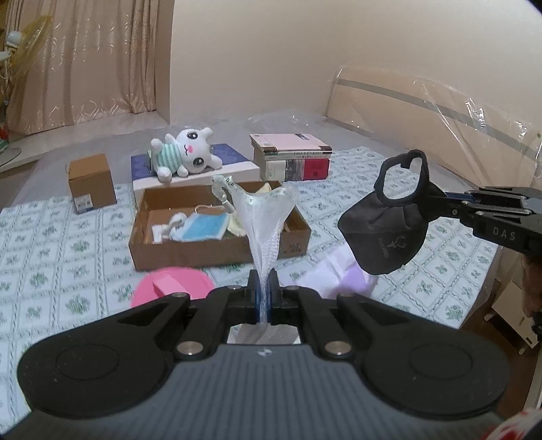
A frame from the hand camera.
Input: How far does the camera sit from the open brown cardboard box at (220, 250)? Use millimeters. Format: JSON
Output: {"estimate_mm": 431}
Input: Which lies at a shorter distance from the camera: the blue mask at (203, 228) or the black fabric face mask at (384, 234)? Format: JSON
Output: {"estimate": "black fabric face mask"}
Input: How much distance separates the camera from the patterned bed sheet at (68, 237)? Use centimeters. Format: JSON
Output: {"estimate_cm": 45.3}
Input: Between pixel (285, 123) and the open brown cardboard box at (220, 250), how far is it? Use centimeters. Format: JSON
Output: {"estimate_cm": 128.2}
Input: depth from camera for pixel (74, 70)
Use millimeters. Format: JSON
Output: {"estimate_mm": 1284}
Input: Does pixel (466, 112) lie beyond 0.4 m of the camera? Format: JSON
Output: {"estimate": true}
